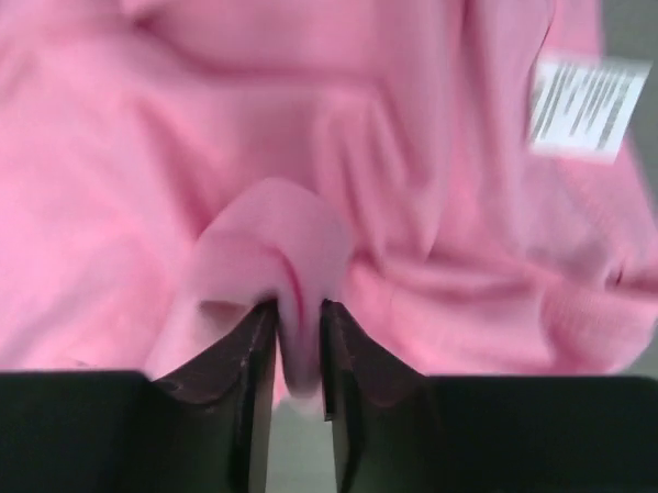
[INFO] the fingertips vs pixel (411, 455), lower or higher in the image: higher
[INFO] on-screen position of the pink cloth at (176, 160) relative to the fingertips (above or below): above
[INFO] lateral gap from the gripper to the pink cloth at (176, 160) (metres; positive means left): +0.04
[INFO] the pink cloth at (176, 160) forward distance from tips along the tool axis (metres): 0.04
